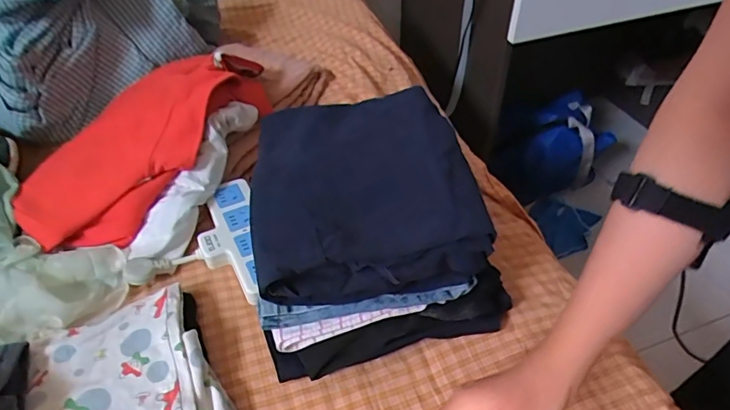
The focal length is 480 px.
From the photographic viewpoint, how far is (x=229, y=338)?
19.92 inches

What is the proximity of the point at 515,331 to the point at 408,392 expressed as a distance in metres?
0.13

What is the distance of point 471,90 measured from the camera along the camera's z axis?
113.8 centimetres

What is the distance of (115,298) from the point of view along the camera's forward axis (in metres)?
0.54

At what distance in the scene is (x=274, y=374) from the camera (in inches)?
18.81

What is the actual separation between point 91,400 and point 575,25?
103.6cm

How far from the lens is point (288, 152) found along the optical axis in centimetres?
48.2

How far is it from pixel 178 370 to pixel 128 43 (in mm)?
525

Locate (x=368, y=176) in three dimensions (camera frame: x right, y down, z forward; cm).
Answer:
(0.3, -2.7, 45.3)

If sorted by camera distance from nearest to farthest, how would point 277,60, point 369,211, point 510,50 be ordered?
point 369,211 → point 277,60 → point 510,50

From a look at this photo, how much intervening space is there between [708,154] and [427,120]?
250 millimetres

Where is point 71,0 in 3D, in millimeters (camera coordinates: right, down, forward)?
(-382, -266, 627)

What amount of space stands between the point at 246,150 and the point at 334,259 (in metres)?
0.35

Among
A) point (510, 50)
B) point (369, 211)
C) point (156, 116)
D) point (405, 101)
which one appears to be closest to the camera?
point (369, 211)

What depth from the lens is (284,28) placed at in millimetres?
962

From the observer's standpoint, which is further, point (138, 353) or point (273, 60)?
point (273, 60)

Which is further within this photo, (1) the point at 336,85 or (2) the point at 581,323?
(1) the point at 336,85

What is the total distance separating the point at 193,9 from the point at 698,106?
2.507 ft

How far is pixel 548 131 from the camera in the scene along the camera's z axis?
4.226 feet

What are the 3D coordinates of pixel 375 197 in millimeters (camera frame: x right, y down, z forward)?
(10, -6, 433)

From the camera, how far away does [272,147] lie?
503 mm

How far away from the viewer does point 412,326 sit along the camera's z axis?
1.536 ft

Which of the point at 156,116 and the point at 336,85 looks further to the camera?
the point at 336,85
